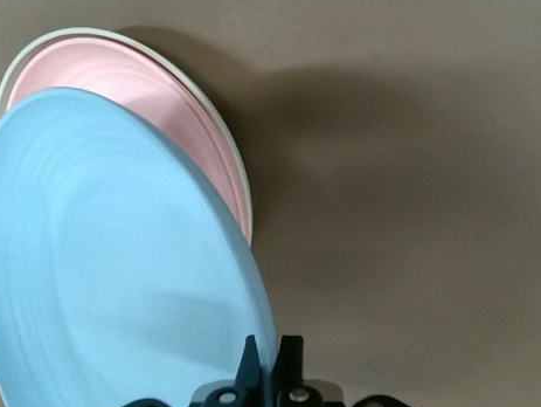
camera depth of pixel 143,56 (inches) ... 10.2
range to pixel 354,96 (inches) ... 9.1
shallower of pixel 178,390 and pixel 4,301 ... pixel 178,390
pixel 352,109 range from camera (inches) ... 9.2
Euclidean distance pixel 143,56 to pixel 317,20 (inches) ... 4.0
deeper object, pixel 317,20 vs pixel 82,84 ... pixel 82,84
